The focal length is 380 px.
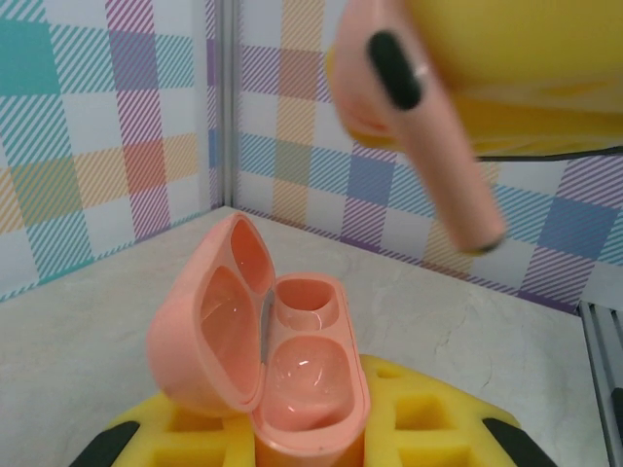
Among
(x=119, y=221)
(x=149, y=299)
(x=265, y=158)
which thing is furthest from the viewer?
(x=265, y=158)

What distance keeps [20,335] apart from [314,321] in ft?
1.67

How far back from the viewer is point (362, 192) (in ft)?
2.51

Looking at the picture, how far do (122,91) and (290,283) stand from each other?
64.1 centimetres

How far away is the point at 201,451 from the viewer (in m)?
0.06

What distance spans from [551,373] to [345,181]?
0.47 metres

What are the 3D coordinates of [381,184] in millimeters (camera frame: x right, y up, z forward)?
(145, 98, 740)

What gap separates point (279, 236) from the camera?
0.76m

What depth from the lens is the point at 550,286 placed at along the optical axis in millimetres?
651

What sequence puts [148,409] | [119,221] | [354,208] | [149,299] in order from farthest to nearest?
1. [354,208]
2. [119,221]
3. [149,299]
4. [148,409]

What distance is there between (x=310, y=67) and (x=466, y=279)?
1.645 ft

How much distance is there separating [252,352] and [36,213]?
24.07 inches

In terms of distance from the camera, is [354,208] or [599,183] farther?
[354,208]

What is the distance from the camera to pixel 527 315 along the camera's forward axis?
582 millimetres

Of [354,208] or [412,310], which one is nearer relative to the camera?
[412,310]

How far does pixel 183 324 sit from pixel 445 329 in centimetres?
53.9

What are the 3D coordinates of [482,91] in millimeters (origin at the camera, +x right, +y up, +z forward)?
(16, 13, 35)

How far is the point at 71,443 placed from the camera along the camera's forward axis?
1.116 feet

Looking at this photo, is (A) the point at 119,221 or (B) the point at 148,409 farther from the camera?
(A) the point at 119,221

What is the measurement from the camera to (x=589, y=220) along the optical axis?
1.944ft

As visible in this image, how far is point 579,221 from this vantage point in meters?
0.60

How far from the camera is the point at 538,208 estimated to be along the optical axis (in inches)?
24.44

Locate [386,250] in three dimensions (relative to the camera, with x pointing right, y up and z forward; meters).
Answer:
(0.165, -0.032, 0.780)
